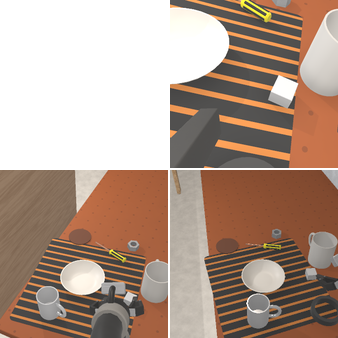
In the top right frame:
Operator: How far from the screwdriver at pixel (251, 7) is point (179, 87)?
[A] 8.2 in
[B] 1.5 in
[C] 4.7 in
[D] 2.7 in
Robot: A
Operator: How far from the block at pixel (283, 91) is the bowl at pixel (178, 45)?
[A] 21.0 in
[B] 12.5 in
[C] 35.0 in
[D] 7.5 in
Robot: D
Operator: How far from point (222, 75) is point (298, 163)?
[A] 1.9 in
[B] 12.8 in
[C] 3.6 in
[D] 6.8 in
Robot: D
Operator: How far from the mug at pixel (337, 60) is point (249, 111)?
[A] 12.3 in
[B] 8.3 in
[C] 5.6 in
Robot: C
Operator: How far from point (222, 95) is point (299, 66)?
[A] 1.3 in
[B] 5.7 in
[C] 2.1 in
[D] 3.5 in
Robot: B
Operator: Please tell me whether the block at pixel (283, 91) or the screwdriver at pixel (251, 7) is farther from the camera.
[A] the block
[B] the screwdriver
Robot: B
